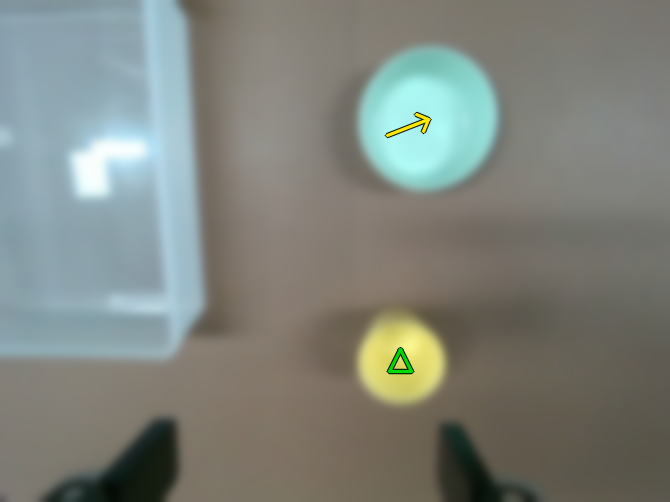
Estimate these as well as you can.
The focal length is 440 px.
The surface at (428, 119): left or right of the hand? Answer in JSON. {"value": "right"}
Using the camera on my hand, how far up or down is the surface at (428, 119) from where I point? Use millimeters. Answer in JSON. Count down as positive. {"down_mm": -192}
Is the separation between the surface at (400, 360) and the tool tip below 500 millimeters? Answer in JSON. {"value": true}
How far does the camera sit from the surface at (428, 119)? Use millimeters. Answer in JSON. {"value_mm": 423}
